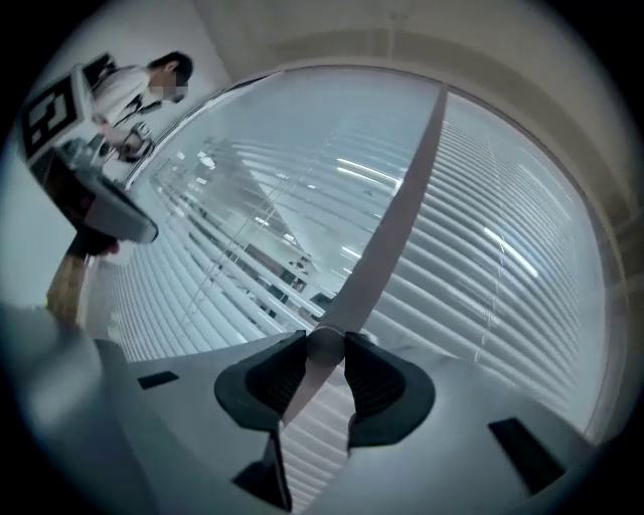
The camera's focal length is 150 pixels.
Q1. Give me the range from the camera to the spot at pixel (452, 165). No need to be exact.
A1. ~18cm.

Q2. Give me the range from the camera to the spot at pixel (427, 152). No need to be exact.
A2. ~18cm.

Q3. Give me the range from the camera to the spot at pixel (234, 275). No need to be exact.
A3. ~17cm.

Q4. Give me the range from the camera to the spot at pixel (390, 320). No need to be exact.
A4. ~12cm.

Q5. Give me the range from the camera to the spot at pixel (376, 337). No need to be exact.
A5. ~12cm.

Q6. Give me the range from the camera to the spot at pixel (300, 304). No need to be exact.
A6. ~15cm.

